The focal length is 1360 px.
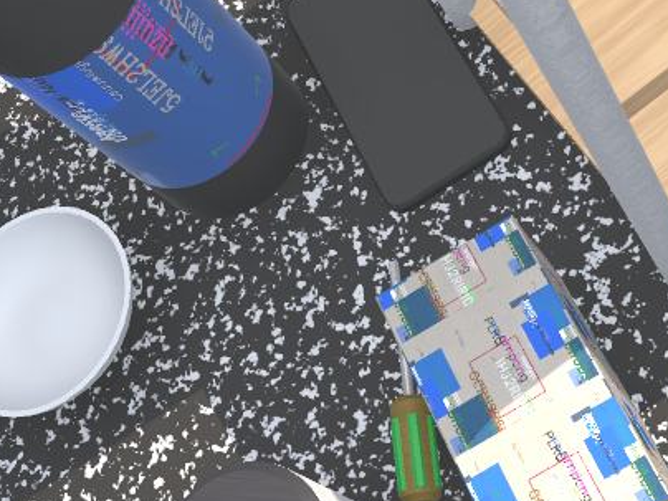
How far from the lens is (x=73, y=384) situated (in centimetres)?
66.9

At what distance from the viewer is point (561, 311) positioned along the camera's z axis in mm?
509

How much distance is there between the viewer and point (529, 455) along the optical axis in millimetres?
495

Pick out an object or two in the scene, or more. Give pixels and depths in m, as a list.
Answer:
- bowl (38, 313): 0.698 m
- screwdriver (414, 438): 0.575 m
- phone (397, 78): 0.655 m

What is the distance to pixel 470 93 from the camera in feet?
2.08

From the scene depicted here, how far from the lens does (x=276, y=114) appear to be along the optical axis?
0.65m

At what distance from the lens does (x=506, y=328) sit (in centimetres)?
51.6

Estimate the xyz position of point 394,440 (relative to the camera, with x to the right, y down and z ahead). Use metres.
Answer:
(0.026, 0.081, 0.581)

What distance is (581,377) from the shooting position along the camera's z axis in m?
0.50

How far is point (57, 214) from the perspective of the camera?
688 millimetres
